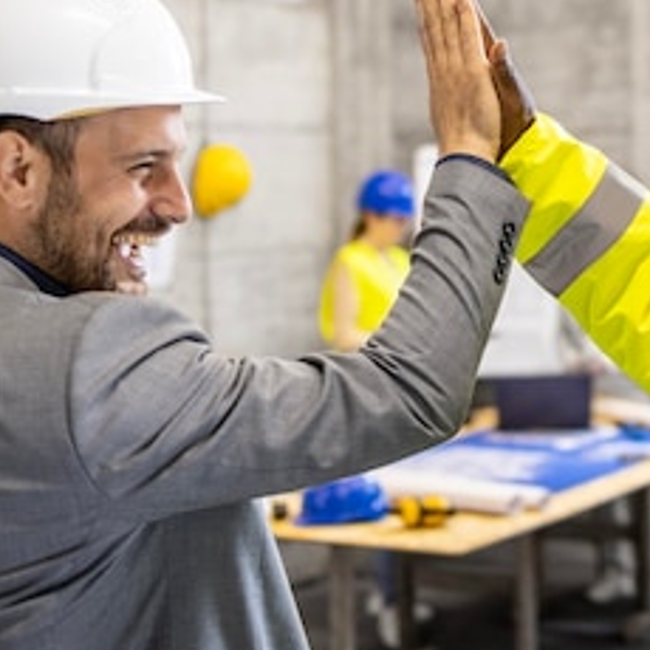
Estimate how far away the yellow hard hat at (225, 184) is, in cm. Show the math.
Opposite edges: (215, 142), (215, 217)
Real size ~ 35.0 cm
Size in the image = 217 - 142 = 75 px
Focal length ~ 1510 px
Distance from the camera = focal length * real size / size in the image = 1510 * 35.0 / 75 = 704.7 cm
